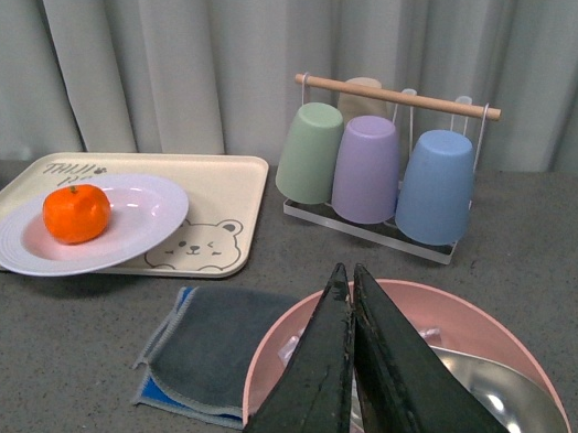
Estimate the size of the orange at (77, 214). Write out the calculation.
True size ≈ 6.8 cm
Edge pixels: (69, 187), (85, 241)
Size in the image = √((85 - 69)² + (241 - 187)²) = 56 px
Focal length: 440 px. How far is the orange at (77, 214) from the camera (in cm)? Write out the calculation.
Distance from the camera = focal length · true size / size in the image = 440 · 6.8 / 56 = 53.4 cm
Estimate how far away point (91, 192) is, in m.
0.541
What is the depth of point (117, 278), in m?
0.509
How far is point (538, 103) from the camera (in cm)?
67.2
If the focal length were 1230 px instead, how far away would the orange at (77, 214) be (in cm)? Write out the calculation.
Distance from the camera = focal length · true size / size in the image = 1230 · 6.8 / 56 = 149.4 cm
